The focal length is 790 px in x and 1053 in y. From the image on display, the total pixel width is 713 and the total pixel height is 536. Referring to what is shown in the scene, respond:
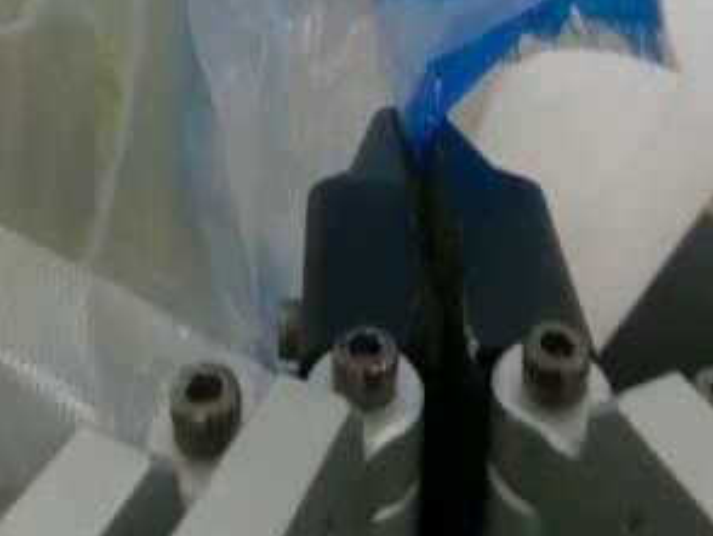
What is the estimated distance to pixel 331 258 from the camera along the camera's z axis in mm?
107

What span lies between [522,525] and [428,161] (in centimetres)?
5.0

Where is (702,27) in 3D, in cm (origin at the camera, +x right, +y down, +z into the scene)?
(21.8, -11.4, 49.4)

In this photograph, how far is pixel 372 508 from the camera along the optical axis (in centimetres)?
9.1

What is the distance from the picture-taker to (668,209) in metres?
0.61

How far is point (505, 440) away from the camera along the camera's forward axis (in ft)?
0.29

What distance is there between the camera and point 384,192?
11.9cm

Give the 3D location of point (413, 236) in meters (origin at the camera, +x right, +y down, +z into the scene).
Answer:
(0.008, -0.003, 0.112)

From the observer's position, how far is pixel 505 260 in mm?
107

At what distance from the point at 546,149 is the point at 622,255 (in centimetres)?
14.9

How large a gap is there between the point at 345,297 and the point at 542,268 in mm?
26

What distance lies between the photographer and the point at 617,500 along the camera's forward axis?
0.08 m

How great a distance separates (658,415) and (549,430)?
1.2 cm

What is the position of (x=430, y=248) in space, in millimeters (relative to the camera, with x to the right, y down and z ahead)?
(11, -2, 115)

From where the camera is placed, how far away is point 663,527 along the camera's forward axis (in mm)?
75

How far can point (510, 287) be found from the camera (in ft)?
0.34

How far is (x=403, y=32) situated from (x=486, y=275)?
1.75 inches
